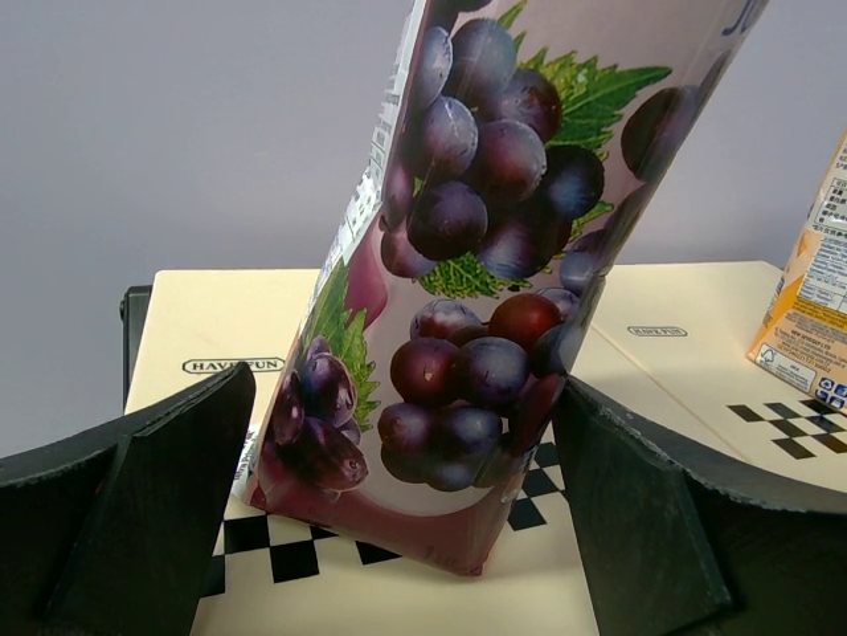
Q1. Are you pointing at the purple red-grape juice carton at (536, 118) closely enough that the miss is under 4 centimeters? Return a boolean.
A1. false

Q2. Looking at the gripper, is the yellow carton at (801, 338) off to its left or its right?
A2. right

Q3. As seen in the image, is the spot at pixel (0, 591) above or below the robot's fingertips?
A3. below

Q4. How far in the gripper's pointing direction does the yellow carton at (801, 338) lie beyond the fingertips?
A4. ~81 millimeters

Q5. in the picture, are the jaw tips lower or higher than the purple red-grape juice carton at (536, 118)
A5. lower

